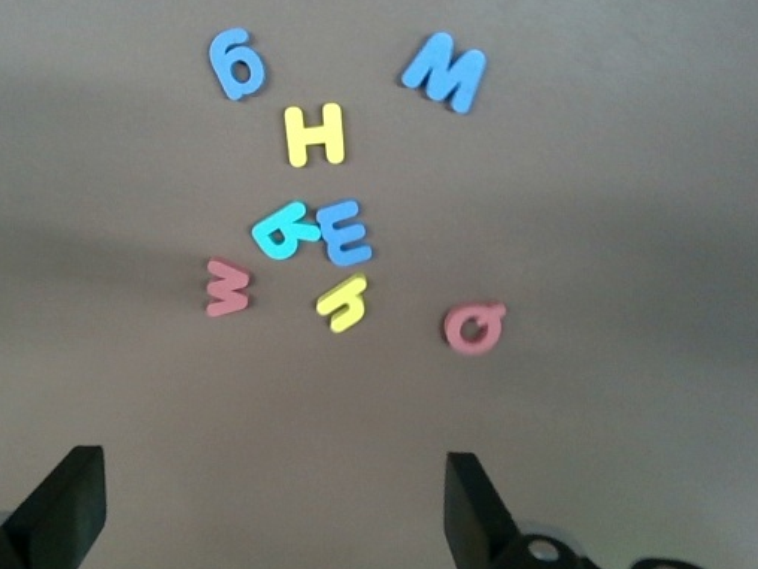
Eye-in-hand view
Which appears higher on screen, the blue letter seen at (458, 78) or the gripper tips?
the blue letter seen at (458, 78)
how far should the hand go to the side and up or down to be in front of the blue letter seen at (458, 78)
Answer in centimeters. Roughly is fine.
right by 9 cm and up by 14 cm
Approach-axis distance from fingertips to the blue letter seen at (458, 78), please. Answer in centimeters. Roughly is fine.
15 cm
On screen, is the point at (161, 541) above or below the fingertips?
below
